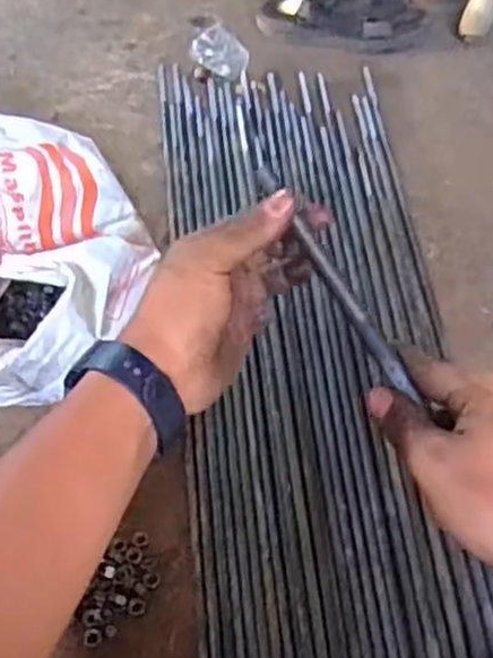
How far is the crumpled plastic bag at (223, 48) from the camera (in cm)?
129.2
